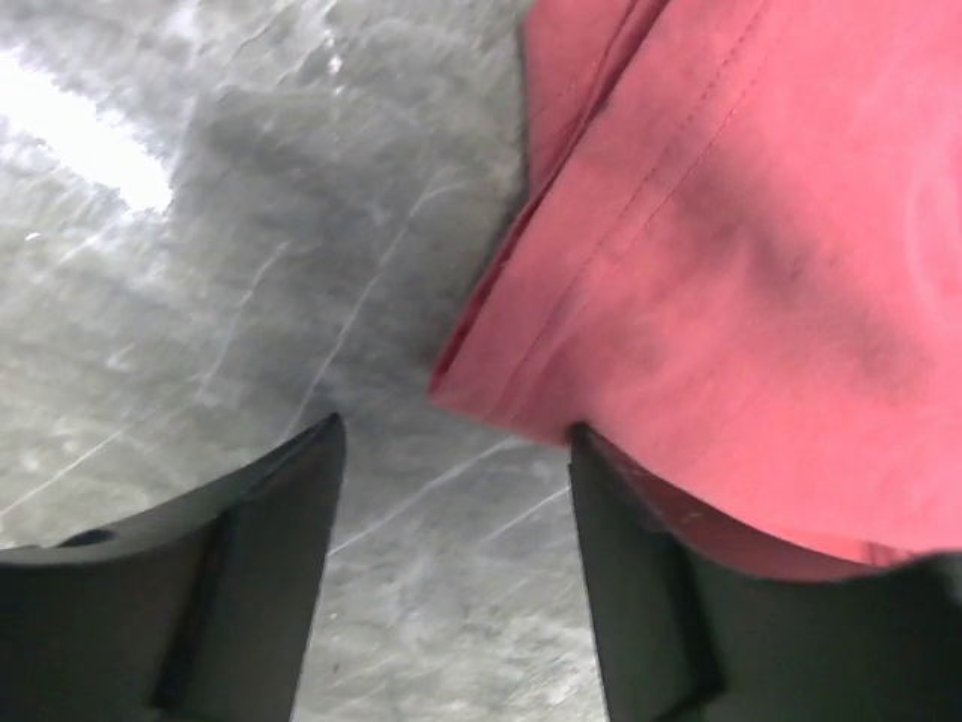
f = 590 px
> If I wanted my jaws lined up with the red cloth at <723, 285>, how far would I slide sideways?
right: 2.6 in
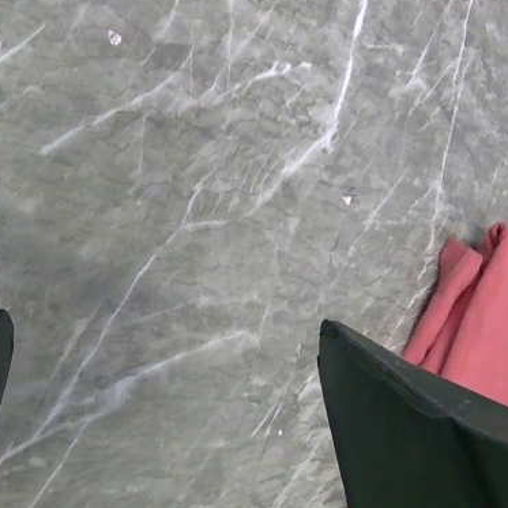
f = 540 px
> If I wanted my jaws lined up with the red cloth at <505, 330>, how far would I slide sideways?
right: 10.2 in
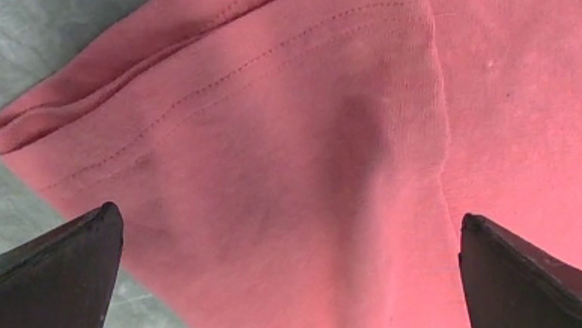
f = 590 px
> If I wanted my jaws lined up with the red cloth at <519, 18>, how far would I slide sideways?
right: 2.9 in
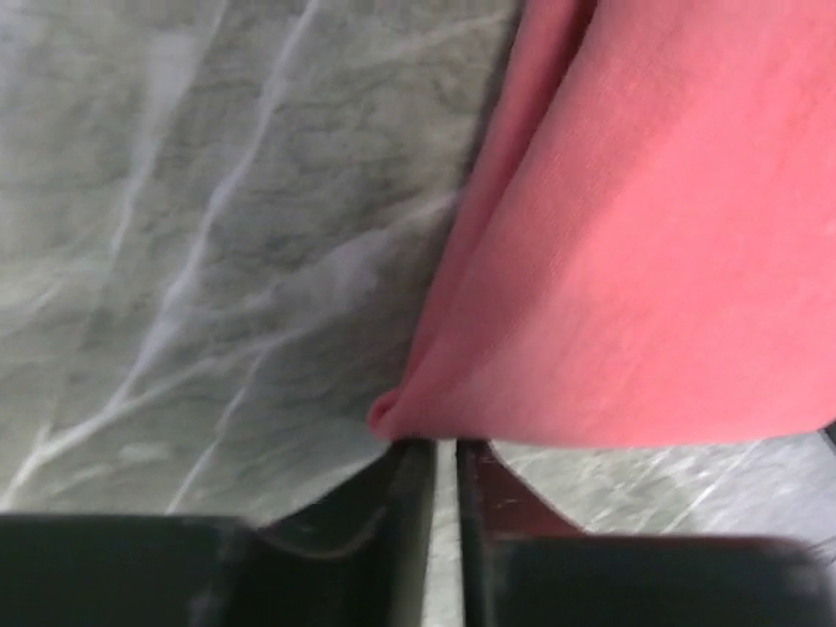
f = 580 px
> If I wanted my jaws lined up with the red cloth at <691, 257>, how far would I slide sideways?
right: 2.3 in
